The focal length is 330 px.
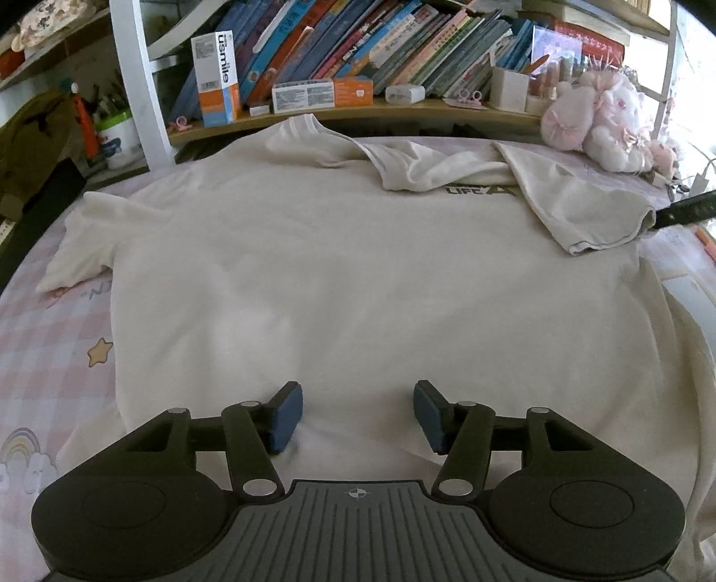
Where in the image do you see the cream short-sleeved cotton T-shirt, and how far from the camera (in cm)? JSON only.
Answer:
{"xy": [349, 269], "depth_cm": 22.7}

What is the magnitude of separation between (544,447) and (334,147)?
13.78 inches

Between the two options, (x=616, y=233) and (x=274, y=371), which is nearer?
(x=274, y=371)

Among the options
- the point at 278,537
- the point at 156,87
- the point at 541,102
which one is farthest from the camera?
the point at 541,102

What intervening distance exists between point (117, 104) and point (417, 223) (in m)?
0.610

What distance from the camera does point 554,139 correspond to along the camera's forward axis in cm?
41.6

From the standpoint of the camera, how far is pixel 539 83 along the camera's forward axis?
0.411 metres

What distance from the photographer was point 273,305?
8.08 inches

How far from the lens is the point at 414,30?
0.380 m

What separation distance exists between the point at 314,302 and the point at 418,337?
0.219 feet

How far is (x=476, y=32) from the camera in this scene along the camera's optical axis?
37.4 cm

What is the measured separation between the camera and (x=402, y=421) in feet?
0.501

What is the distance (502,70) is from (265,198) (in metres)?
0.421

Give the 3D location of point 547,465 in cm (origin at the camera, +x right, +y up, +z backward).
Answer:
(4.2, -3.5, -6.1)

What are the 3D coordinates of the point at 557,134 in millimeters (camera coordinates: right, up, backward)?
(310, 275, -406)

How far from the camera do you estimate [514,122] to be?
0.432 metres

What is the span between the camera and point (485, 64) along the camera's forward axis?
412 millimetres
